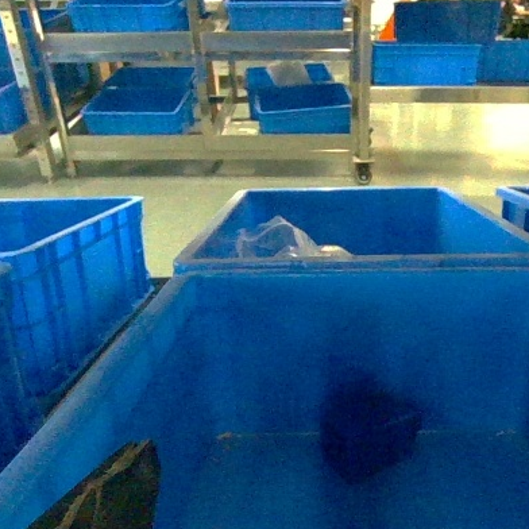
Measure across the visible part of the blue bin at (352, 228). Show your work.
True size ~ 33.9 cm
Endpoints: (204, 230), (513, 227)
Apparent size = sqrt((513 - 204)**2 + (230 - 227)**2) = 309 px
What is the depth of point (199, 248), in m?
0.52
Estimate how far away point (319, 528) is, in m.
0.40
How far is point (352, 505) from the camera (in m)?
0.42
